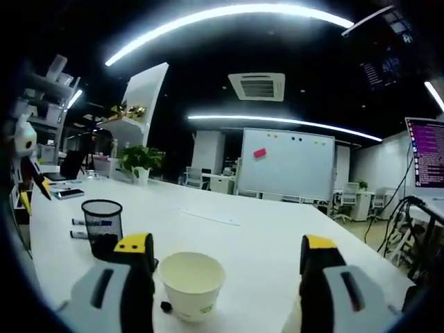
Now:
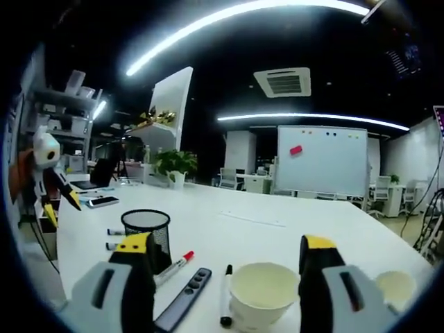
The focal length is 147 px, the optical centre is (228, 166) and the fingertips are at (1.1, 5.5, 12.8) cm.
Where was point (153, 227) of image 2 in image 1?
[107, 214]
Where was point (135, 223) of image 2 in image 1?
[92, 210]
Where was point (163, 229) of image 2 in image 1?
[115, 217]
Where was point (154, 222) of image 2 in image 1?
[108, 210]
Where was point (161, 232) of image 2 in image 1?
[113, 219]
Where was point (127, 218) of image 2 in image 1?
[86, 206]
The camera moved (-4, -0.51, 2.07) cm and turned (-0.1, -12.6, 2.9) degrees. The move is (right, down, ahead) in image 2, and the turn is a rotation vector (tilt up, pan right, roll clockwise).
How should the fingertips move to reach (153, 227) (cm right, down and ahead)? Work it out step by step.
Same point in image 1: (107, 214)
Lens distortion: too large to triangulate
Estimated depth ≈ 17.8 cm
Right of the camera ≈ -10.8 cm
Down from the camera ≈ 8.7 cm
From the fingertips = (right, down, depth) - fingertips = (-10.8, 8.7, 17.8) - (1.1, 5.5, 12.8) = (-11.9, 3.2, 5.0) cm
Between the fingers? no
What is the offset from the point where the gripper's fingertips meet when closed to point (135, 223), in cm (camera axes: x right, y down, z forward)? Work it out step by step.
Same point in image 1: (92, 210)
Lens distortion: too large to triangulate
Estimated depth ≈ 21.4 cm
Right of the camera ≈ -17.1 cm
Down from the camera ≈ 10.5 cm
From the fingertips = (right, down, depth) - fingertips = (-17.1, 10.5, 21.4) - (1.1, 5.5, 12.8) = (-18.2, 5.0, 8.6) cm
Between the fingers? no
